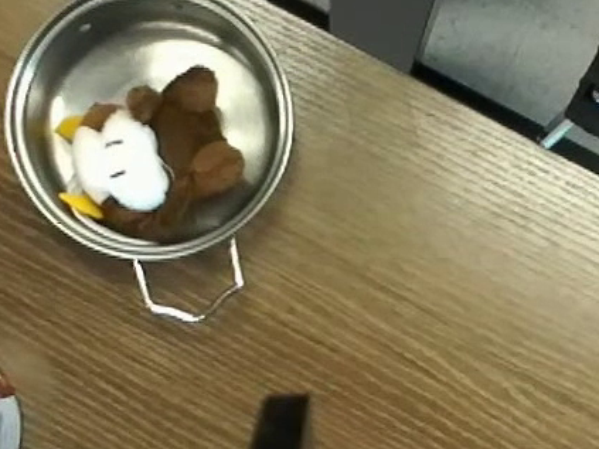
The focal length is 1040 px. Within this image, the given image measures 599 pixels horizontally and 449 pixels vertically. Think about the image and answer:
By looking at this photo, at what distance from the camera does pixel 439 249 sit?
1.323 ft

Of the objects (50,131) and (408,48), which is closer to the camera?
(50,131)

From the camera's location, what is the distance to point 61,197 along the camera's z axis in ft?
1.328

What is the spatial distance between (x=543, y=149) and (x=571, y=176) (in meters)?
0.016

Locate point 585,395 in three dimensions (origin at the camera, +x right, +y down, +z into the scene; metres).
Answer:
(0.112, 0.067, 0.392)

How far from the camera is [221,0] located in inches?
15.74

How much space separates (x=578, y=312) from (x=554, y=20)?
83.3cm

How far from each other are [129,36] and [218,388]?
0.467 ft

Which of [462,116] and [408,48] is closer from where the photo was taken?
[462,116]

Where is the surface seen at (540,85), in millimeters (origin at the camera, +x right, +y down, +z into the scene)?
(270, -155, 1157)

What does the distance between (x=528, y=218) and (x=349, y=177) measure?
0.237 feet

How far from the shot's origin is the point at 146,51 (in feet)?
1.393

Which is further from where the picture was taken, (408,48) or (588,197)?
(408,48)

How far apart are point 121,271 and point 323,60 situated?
0.375 feet

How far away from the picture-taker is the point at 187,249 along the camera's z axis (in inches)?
15.28

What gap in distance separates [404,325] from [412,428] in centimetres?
4.0

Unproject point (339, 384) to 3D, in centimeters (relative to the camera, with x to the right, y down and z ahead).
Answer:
(1.6, 6.2, 40.0)

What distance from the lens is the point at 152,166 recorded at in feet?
1.302

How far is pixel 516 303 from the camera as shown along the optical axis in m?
0.399

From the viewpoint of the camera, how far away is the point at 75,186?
1.354 ft

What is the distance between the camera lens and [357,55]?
418 millimetres
